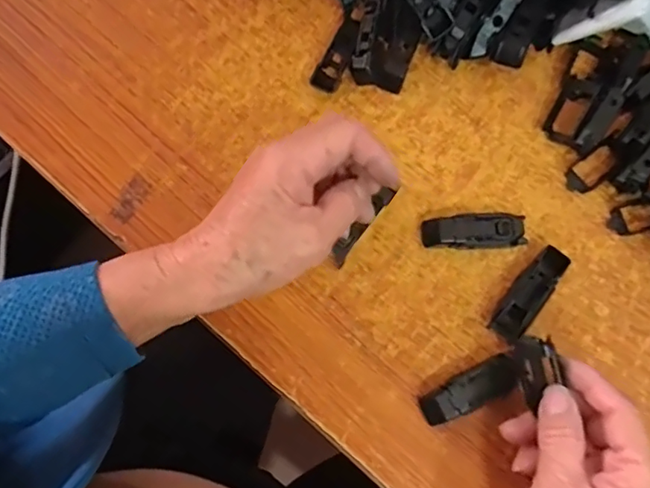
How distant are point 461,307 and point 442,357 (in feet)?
0.116

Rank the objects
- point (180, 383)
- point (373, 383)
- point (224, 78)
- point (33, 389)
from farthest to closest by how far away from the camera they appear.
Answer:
point (180, 383)
point (224, 78)
point (373, 383)
point (33, 389)

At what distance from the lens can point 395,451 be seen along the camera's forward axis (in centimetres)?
34.5

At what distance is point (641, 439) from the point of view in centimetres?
27.8

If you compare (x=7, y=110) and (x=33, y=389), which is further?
(x=7, y=110)

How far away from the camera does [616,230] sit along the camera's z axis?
37.1 cm

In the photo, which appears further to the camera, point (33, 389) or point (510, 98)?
point (510, 98)

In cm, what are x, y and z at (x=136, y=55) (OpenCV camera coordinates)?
(-13.3, -13.3, 38.9)

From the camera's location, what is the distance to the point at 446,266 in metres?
0.365

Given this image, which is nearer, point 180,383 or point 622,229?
point 622,229

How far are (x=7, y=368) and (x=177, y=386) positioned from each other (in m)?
0.229

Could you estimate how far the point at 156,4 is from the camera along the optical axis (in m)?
0.392

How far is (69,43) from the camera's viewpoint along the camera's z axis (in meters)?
0.388

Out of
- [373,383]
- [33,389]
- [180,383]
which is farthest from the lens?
[180,383]

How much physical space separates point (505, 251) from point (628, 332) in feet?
0.306

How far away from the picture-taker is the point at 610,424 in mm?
287

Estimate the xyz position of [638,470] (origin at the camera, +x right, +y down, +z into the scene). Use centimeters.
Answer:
(15.3, 11.0, 26.8)

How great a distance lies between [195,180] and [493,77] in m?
0.221

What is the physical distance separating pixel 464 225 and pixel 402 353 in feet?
0.299

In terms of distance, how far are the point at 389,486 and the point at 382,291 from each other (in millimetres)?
121

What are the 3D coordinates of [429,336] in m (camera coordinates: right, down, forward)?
(0.068, 0.060, 0.357)

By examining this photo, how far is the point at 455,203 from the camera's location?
37.2cm

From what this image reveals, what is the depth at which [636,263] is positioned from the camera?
1.205 feet
